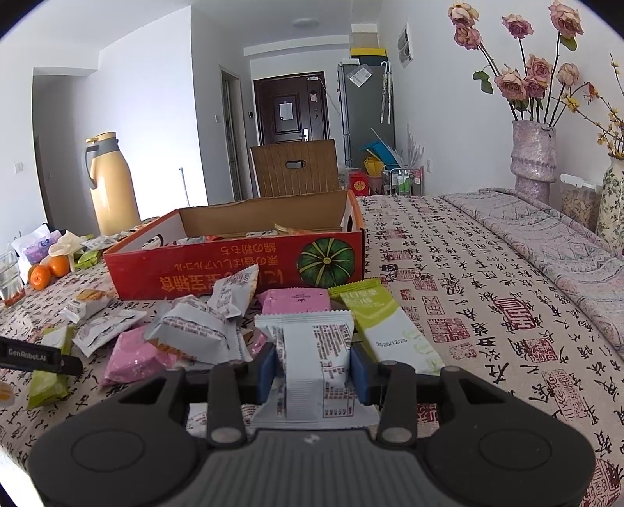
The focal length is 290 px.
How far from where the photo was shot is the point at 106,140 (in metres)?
0.604

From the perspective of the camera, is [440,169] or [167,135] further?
[167,135]

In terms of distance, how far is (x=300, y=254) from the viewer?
290mm

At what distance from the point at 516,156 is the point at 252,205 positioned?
648 mm

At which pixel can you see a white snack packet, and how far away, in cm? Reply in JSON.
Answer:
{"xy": [316, 359], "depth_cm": 11.9}

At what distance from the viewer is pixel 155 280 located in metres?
0.317

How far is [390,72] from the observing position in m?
2.410

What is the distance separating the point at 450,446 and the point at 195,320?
184 millimetres

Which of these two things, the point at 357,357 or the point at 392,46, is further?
the point at 392,46

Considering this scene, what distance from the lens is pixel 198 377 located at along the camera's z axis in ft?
0.283

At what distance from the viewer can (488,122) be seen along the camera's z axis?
0.888 m

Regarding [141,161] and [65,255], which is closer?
[65,255]

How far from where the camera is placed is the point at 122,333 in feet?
0.783

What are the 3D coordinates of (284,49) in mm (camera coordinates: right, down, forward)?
(-448, -3666, 3475)

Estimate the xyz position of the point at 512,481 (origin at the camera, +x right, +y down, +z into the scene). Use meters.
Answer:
(0.037, 0.037, 0.035)

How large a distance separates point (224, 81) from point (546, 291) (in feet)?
13.582

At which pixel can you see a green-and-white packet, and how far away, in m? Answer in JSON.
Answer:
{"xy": [386, 328], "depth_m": 0.217}

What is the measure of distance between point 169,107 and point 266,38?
2.228 metres

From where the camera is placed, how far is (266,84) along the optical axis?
4012mm
